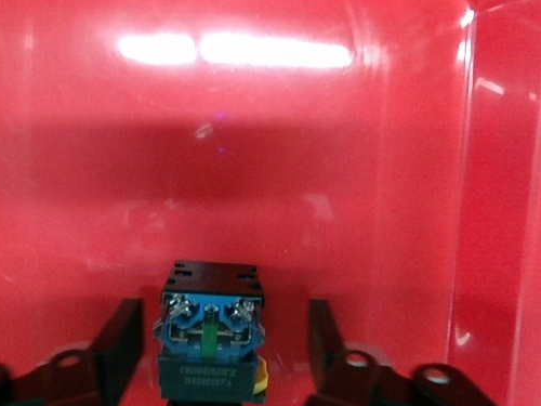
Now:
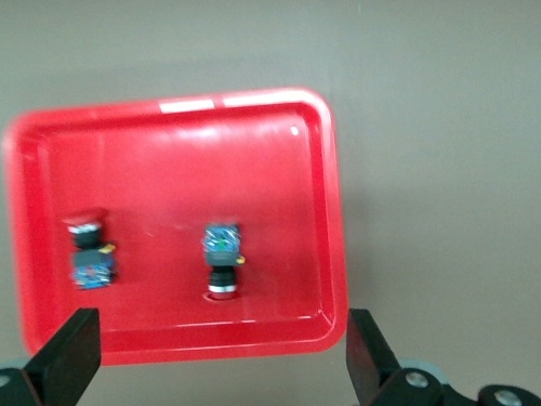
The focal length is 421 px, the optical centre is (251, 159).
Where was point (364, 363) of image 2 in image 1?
on the gripper
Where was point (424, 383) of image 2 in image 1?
on the gripper
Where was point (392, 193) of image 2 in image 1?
out of view
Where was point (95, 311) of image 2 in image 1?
on the gripper
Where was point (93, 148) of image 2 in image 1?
out of view
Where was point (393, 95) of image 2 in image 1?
out of view
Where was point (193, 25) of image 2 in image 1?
out of view
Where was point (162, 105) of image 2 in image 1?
out of view
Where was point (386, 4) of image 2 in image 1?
out of view
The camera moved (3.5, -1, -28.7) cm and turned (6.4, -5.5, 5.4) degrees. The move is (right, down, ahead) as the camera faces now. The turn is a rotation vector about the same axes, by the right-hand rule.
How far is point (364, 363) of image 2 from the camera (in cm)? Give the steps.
In image 1: it moves with the camera, so can't triangulate
Depth by eye ~ 12.6 cm
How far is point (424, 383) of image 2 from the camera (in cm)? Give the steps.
In image 1: it moves with the camera, so can't triangulate
Depth by eye ~ 10.2 cm
